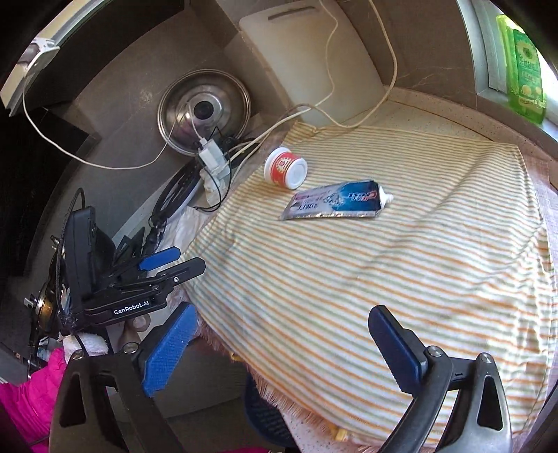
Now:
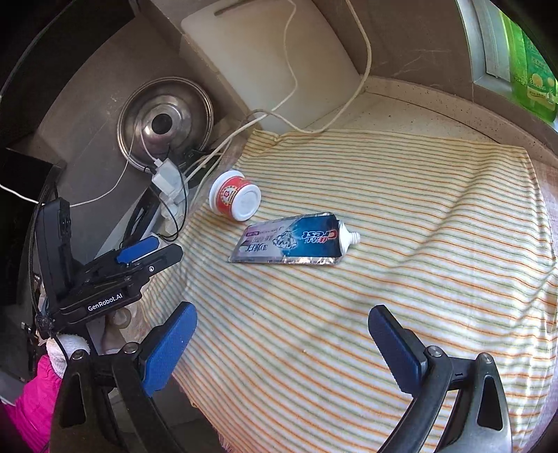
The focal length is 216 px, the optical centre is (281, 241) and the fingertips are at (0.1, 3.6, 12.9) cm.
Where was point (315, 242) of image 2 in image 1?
[359, 200]
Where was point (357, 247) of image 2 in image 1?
[390, 206]
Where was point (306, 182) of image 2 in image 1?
[344, 163]
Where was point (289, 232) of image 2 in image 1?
[337, 194]
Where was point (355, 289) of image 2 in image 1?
[393, 232]
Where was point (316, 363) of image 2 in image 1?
[371, 286]
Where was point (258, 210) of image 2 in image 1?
[304, 182]
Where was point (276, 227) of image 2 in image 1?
[325, 190]
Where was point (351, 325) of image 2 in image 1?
[394, 255]
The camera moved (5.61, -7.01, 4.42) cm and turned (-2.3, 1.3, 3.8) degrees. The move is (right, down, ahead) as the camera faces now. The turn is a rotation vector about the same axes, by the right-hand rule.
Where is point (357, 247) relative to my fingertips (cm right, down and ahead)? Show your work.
In image 1: (390, 206)
Lens distortion: too large to triangulate
Depth ~ 20.5 cm
Right of the camera ~ 7.6 cm
Down from the camera ~ 0.7 cm
From the fingertips = (right, down, depth) - fingertips = (7.6, 0.7, 20.5) - (0.1, 3.6, 12.9) = (7.5, -2.9, 7.6) cm
Would closing now pinch that exact spot? no
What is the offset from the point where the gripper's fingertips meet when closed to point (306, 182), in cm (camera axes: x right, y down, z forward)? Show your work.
In image 1: (344, 163)
Lens distortion: too large to triangulate
Depth ~ 28.8 cm
Right of the camera ~ 3.4 cm
Down from the camera ~ -8.1 cm
From the fingertips = (right, down, depth) - fingertips = (3.4, -8.1, 28.8) - (0.1, 3.6, 12.9) = (3.3, -11.7, 15.9) cm
Would closing now pinch that exact spot? no
